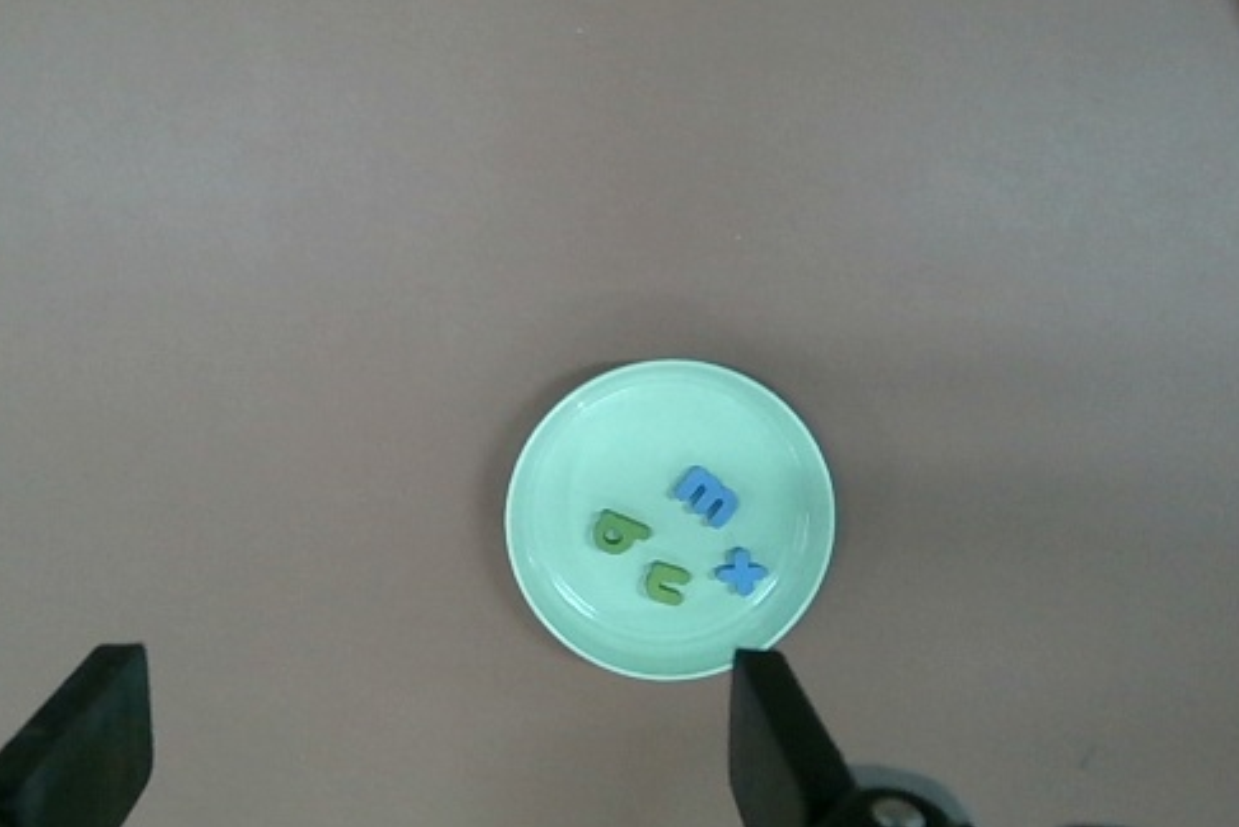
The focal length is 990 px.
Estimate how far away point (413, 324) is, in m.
0.618
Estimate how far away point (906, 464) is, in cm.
62.2
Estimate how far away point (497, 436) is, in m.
0.623
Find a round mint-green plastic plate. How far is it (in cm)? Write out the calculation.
Position in the image: (627, 436)
Opposite edges: (507, 520), (833, 520)
Size in the image = 833 - 507 = 326 px
Real size ≈ 19.9 cm
Depth = focal length · real size / size in the image = 990 · 19.9 / 326 = 60.4 cm
